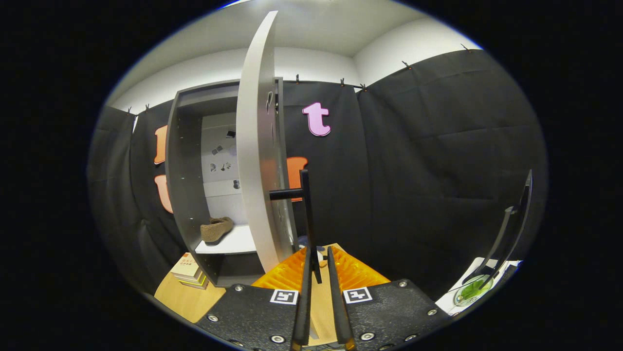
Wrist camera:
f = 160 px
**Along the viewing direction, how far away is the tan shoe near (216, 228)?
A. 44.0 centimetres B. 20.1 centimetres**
A. 44.0 centimetres

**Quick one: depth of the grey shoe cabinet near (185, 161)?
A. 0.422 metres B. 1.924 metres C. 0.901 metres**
A. 0.422 metres

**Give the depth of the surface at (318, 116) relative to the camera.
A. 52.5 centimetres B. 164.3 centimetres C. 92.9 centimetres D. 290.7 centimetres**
C. 92.9 centimetres

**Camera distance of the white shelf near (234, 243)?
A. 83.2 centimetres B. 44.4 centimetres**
B. 44.4 centimetres

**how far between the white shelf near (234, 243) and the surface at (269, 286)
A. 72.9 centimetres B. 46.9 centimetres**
B. 46.9 centimetres

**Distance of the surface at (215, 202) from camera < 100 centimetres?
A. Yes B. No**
A. Yes

